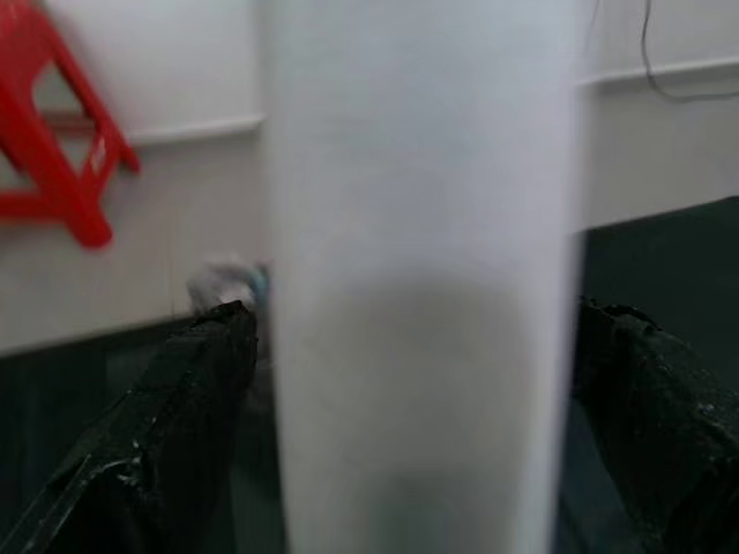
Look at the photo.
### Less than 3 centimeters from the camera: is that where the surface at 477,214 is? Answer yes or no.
No.

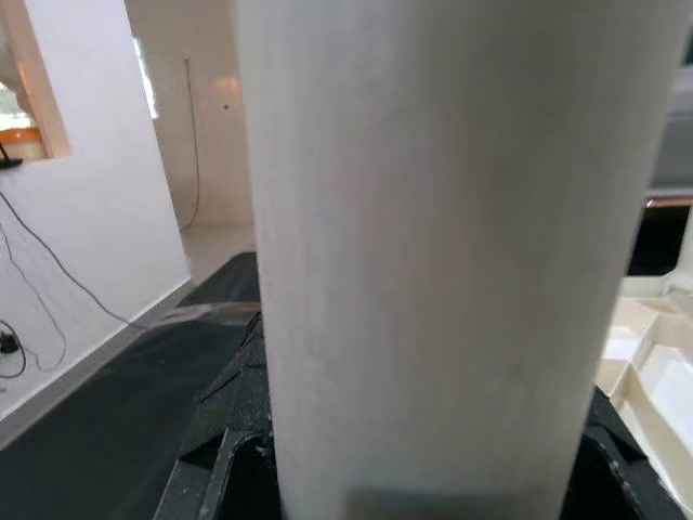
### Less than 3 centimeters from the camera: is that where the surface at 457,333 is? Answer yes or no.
No.

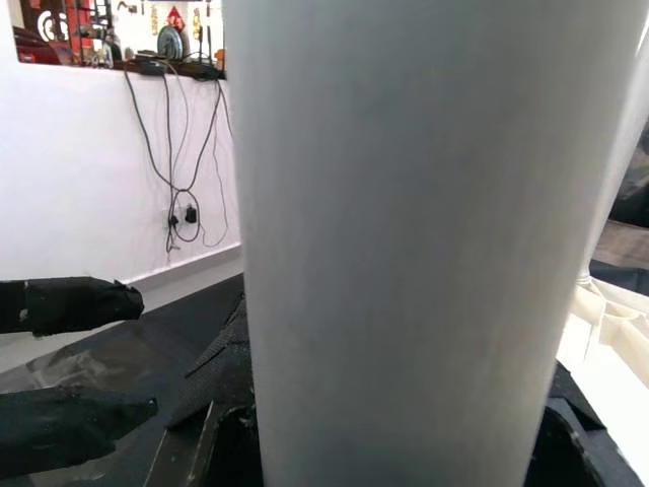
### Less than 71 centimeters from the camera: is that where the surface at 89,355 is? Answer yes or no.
Yes.

